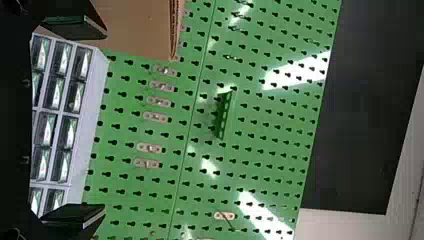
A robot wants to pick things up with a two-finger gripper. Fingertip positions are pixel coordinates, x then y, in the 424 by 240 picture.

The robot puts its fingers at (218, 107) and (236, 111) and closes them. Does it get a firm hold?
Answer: Yes

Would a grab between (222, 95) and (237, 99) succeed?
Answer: No

